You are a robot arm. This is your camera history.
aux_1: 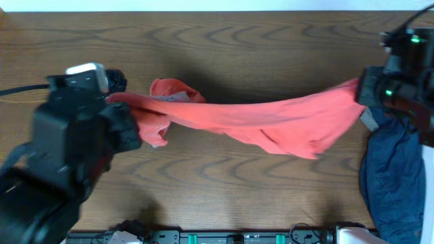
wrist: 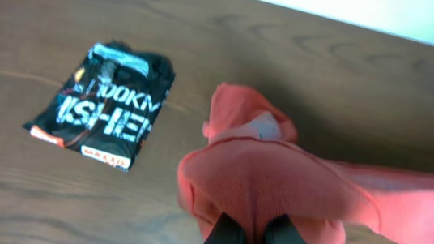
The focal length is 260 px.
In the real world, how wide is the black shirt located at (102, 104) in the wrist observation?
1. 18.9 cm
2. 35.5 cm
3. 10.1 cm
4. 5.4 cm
1
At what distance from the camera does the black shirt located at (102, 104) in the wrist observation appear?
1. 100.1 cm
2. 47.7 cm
2
